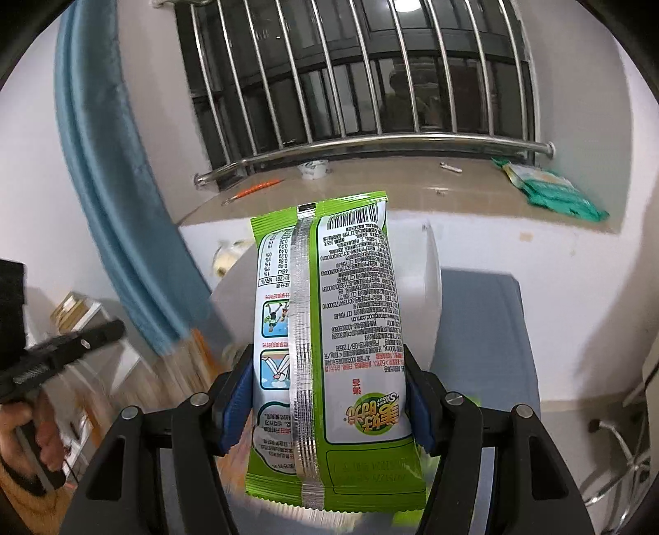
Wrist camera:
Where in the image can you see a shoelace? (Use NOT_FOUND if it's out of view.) NOT_FOUND
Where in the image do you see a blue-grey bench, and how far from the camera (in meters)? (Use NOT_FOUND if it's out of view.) (482, 329), 0.321m
